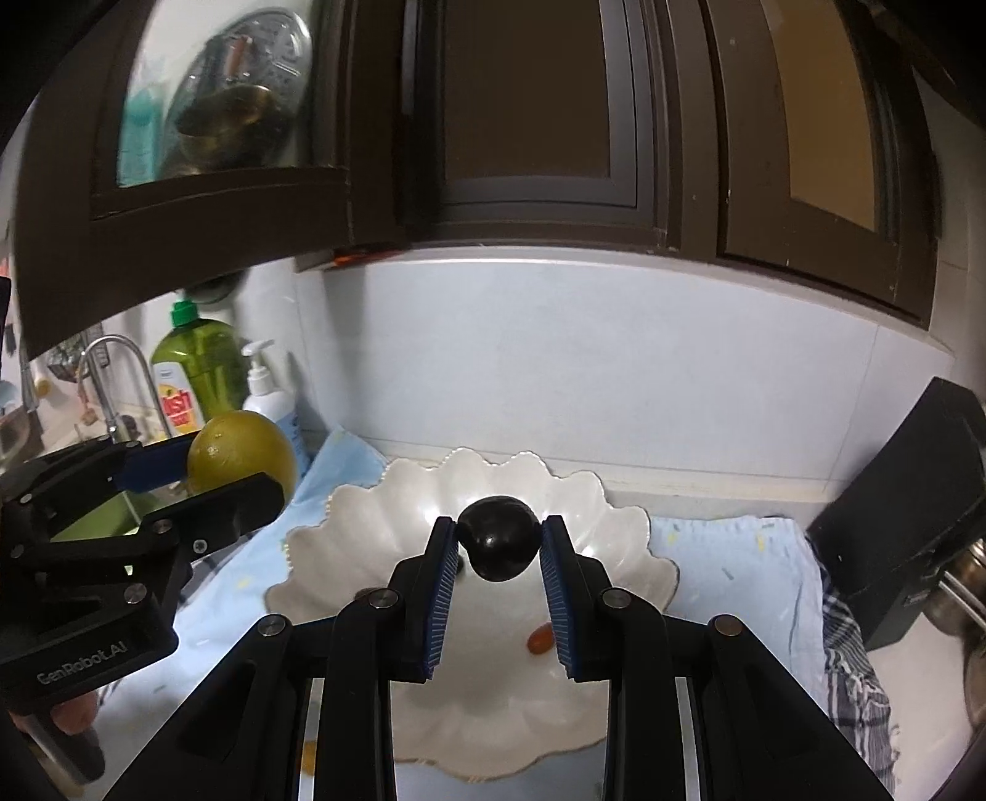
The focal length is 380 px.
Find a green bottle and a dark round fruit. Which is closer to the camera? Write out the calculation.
Green bottle: pixel (200, 371), depth ≈ 29.2 cm
Dark round fruit: pixel (498, 529), depth ≈ 11.1 cm
Comparison: 11.1 < 29.2
Closer to the camera: dark round fruit
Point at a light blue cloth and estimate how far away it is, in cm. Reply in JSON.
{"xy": [751, 569], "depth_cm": 27.5}
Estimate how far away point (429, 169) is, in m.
0.39
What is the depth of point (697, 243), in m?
0.30
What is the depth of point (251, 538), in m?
0.33
